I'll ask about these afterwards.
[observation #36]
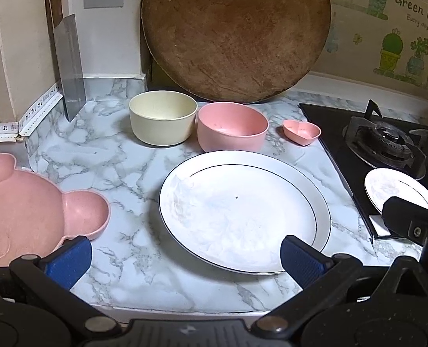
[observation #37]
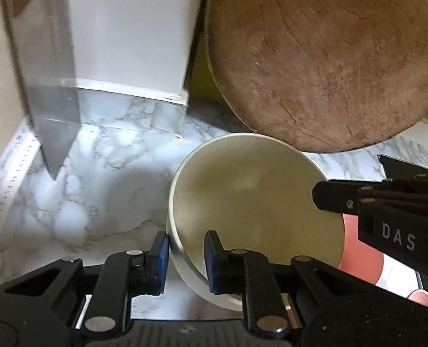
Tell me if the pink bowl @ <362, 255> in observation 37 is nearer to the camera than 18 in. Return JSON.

{"estimate": true}

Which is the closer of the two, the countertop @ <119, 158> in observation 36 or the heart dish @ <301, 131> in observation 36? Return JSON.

{"estimate": "countertop"}

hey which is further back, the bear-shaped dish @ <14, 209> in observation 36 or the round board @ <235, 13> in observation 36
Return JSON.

{"estimate": "round board"}

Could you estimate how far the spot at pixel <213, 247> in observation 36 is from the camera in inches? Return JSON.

{"estimate_in": 12.2}

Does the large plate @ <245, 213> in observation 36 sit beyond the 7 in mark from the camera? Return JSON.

{"estimate": true}

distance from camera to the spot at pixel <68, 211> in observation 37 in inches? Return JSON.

{"estimate_in": 10.5}

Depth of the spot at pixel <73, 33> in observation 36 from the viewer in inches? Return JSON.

{"estimate_in": 18.0}

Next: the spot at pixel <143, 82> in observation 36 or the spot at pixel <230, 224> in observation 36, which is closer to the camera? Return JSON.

{"estimate": "spot at pixel <230, 224> in observation 36"}

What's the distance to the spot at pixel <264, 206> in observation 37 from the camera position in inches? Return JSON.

{"estimate_in": 8.7}

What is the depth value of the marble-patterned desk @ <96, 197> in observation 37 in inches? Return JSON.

{"estimate_in": 11.3}

